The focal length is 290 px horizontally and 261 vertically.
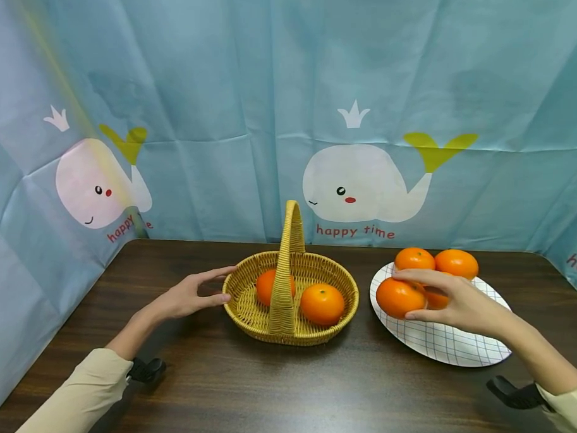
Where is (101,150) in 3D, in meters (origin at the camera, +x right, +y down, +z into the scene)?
(-0.406, -0.158, 0.620)

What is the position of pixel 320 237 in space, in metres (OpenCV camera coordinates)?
(0.078, 0.058, 0.721)

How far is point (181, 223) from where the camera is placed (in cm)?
70.1

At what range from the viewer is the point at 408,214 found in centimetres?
64.6

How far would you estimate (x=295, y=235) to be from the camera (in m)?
0.576

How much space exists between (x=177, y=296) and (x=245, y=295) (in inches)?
6.39

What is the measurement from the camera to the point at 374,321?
559mm

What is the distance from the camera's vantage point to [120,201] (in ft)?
2.288

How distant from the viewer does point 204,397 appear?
1.457 feet

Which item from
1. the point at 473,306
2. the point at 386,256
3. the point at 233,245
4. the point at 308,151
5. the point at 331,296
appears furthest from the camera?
the point at 233,245

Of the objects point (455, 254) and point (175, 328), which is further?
point (455, 254)

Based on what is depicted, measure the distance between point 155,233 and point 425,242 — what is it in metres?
0.663

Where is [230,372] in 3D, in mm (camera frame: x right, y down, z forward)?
(-94, 281, 475)

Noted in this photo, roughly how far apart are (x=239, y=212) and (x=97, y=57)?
0.396m

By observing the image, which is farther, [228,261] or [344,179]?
[228,261]

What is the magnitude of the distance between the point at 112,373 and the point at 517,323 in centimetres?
52.0

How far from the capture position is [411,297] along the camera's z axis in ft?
1.550

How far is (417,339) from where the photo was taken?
20.58 inches

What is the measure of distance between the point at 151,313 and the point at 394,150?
50.9 cm

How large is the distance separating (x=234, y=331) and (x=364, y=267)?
0.325 metres

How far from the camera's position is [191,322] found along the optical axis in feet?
1.832

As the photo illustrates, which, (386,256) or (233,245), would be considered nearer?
(386,256)

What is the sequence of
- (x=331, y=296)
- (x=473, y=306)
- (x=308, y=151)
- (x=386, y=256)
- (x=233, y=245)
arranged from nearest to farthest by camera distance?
1. (x=473, y=306)
2. (x=331, y=296)
3. (x=308, y=151)
4. (x=386, y=256)
5. (x=233, y=245)
